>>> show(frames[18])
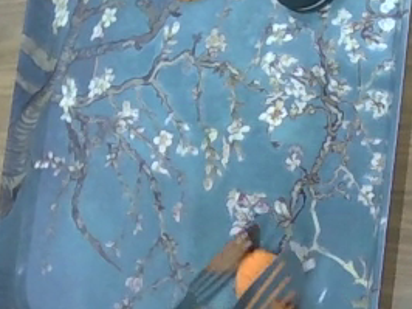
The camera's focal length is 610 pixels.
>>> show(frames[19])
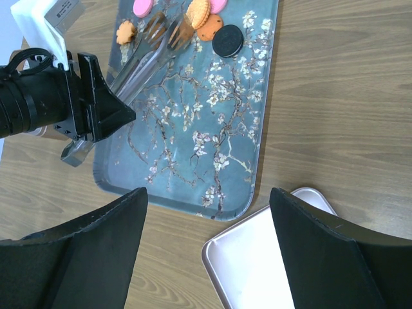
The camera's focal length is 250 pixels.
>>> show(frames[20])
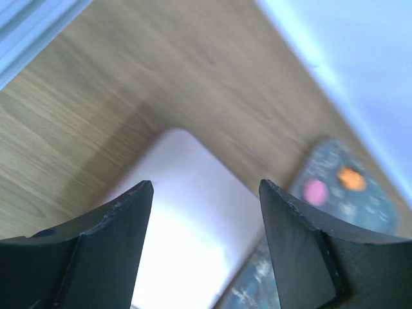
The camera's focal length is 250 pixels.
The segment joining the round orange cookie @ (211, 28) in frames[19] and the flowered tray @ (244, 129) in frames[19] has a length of 17 centimetres.
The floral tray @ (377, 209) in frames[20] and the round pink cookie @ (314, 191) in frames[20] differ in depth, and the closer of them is the round pink cookie.
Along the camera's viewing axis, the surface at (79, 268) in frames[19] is 7 centimetres out.
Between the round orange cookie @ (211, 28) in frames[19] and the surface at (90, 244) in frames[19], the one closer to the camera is the surface at (90, 244) in frames[19].
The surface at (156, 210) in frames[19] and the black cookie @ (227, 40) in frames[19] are 28 centimetres apart.
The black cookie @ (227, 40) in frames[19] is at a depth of 36 centimetres.
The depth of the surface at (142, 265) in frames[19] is 41 centimetres.
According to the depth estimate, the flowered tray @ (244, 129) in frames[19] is 35 centimetres from the camera.
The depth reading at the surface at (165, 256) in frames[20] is 28 centimetres.
